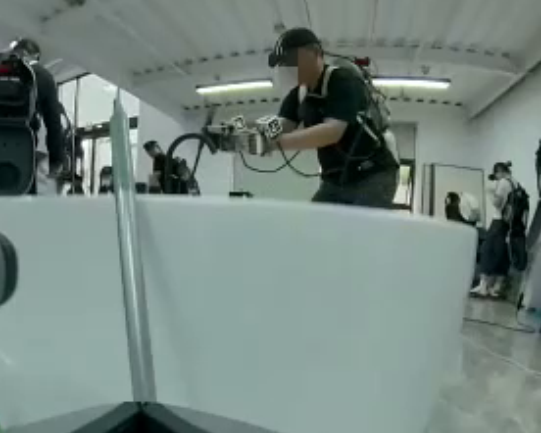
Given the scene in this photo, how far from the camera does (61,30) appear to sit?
2.799 meters

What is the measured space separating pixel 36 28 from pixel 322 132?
361.7 centimetres

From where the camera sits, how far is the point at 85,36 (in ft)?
10.038

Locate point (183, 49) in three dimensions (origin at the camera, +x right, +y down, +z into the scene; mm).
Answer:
(-1027, -2333, 3828)

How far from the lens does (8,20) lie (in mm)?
2180

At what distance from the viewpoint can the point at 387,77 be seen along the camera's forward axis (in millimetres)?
3950

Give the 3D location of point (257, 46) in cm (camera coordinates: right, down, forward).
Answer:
(-4.3, -224.5, 387.8)

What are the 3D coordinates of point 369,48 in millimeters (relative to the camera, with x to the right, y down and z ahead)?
(1337, -2088, 3778)

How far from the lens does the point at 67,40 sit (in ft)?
9.845

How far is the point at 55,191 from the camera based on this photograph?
180.0 centimetres

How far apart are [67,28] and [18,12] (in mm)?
627

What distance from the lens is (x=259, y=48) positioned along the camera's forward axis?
3.923 metres

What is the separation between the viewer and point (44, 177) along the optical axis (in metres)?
1.719

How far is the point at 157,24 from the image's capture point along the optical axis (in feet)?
10.400
